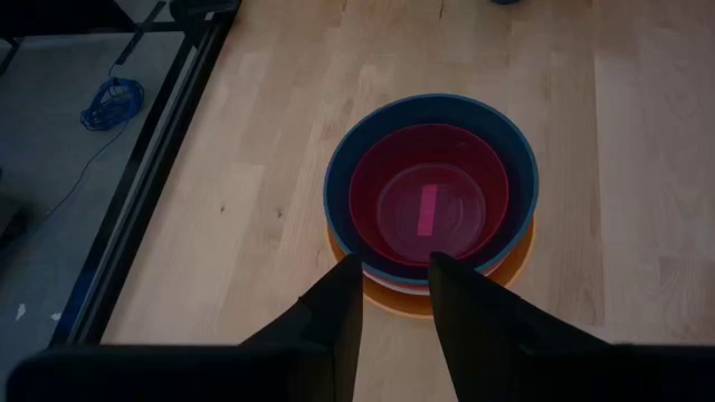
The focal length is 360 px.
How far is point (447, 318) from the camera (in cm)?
8.8
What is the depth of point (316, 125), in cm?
43.1
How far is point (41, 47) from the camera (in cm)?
201.9
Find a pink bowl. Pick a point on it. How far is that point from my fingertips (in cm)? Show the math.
Where the fingertips would meet: at (394, 267), depth ≈ 11.0 cm
Pink bowl: at (430, 195), depth ≈ 32.0 cm
Forward = object depth − fingertip depth = 32.0 − 11.0 = 21.0 cm
Right of the fingertips ≈ 5.2 cm
Down from the fingertips ≈ -2.6 cm
Straight-line distance = √(forward² + right² + down²) = √(21.0² + 5.2² + (-2.6)²) = 21.8 cm
